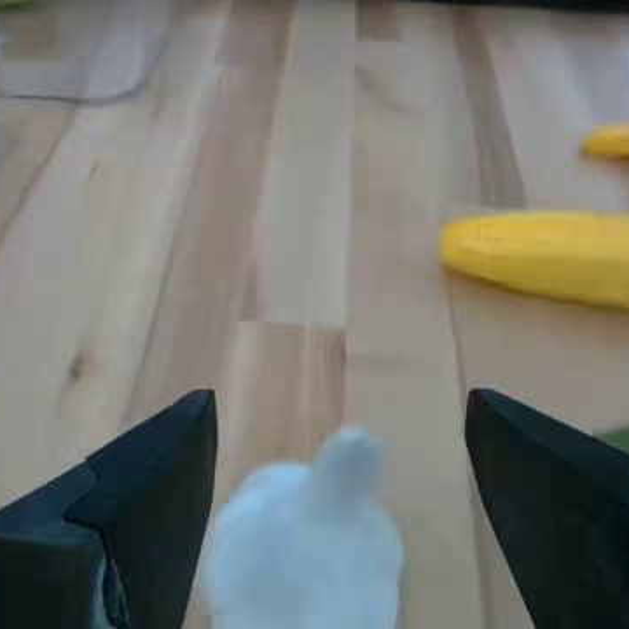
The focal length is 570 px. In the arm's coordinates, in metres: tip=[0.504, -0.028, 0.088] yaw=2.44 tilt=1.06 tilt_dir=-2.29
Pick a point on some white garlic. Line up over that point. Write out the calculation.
White garlic: pixel (306, 542)
Spot straight below the gripper: (332, 470)
Error right in the image ≈ -0.005 m
Error up in the image ≈ -0.008 m
Image right, in the arm's axes = (cos(yaw), sin(yaw)) = (cos(2.44), sin(2.44)) = (-0.764, 0.645)
Image up, in the arm's axes = (-sin(yaw), cos(yaw)) = (-0.645, -0.764)
Move = error right × image right + error up × image up = -0.005 × (-0.764, 0.645) + (-0.008) × (-0.645, -0.764) = (0.009, 0.003) m
New position = tip + move = (0.504, -0.028) + (0.009, 0.003) = (0.513, -0.025) m
Length of the move = √(0.009² + 0.003²) = 0.009 m
Lined up before moving (within 0.02 m)? 0.009 < 0.02, so yes
